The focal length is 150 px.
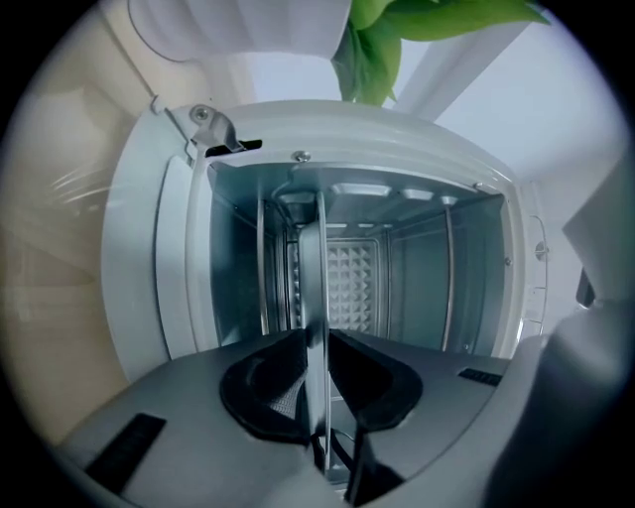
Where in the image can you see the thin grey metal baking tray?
(311, 278)

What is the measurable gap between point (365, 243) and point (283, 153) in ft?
0.848

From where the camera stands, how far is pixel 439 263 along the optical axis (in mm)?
160

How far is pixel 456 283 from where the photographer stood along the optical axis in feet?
0.419

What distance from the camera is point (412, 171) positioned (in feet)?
0.273

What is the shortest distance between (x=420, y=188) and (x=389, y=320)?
27.1 centimetres

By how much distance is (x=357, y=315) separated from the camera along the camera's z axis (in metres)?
0.301

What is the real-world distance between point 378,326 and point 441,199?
283mm

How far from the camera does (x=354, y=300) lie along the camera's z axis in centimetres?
30.2

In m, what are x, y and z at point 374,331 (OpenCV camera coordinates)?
(0.124, 0.178, 0.298)

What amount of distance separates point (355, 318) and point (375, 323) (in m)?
0.049

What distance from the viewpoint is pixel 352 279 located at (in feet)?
0.989

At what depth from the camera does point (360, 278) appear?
30.2 cm

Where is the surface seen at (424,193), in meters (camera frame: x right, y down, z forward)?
(0.087, -0.048, 0.105)

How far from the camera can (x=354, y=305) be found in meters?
0.301
